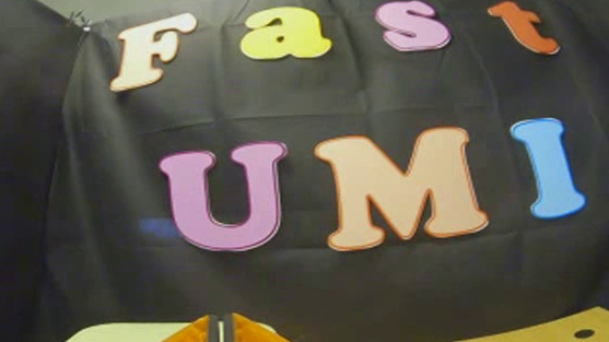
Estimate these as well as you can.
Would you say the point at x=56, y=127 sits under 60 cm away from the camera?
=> no
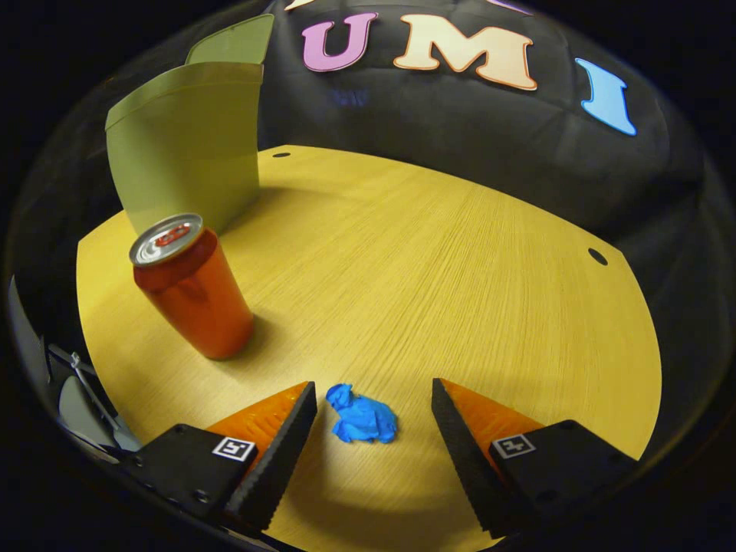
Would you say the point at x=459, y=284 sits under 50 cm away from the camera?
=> yes
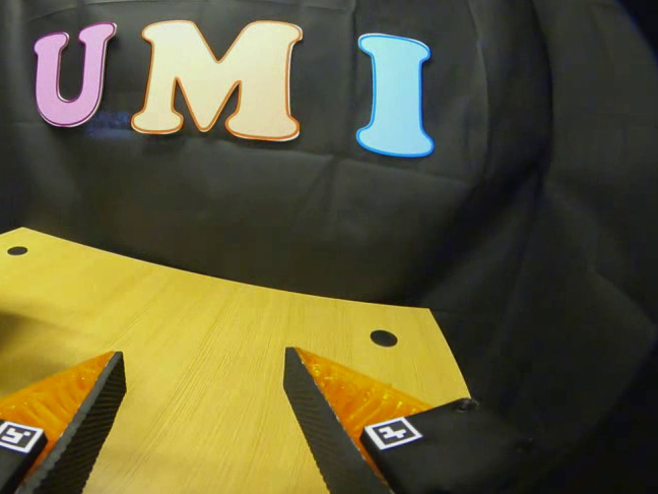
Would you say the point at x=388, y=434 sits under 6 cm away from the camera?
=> no
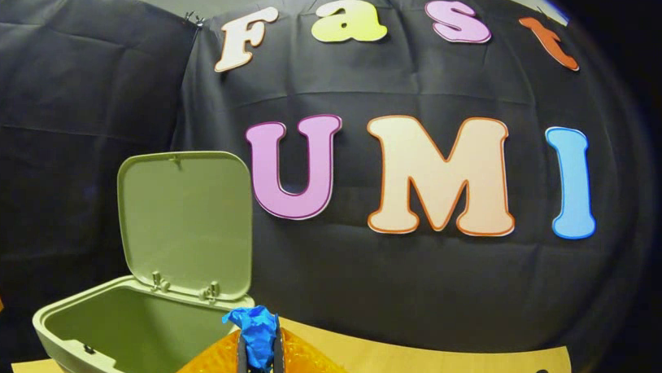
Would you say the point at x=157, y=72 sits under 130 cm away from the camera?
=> yes
